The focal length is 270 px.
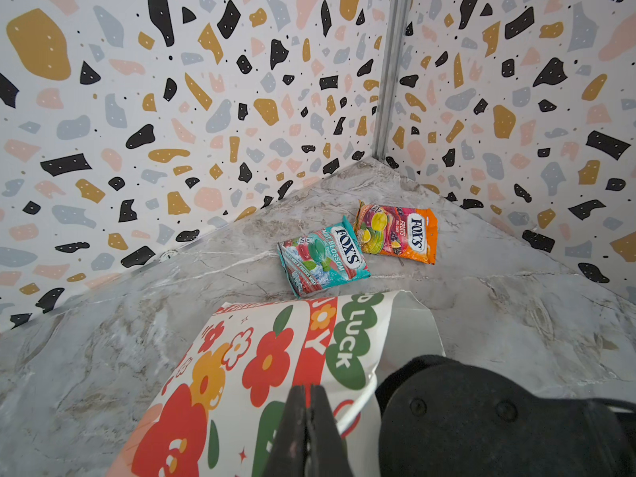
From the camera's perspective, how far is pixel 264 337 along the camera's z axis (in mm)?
183

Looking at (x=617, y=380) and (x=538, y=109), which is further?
(x=538, y=109)

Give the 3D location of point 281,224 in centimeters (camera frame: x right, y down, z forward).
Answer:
(-8.3, -2.6, 59.0)

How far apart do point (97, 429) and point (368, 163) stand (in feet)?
2.423

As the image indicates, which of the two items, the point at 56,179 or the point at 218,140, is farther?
the point at 218,140

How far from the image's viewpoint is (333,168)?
75.0cm

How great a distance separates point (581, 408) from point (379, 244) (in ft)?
1.413

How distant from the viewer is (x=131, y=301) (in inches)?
18.09

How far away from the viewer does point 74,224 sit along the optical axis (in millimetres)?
434

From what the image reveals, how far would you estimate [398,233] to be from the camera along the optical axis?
1.699 ft

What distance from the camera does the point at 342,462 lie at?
0.060 meters

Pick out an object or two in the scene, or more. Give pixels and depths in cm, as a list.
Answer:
- floral paper bag [264, 372]: 15.5 cm
- marble bench [513, 309]: 44.0 cm
- Mint Blossom packet [322, 260]: 46.8 cm

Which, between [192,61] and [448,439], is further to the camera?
[192,61]

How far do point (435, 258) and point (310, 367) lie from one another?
0.416 metres

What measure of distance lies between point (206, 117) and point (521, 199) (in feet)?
2.127

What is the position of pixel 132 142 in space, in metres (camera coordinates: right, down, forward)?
(-0.302, -0.144, 0.432)

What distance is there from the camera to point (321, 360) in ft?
0.457

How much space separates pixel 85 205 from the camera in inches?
17.01
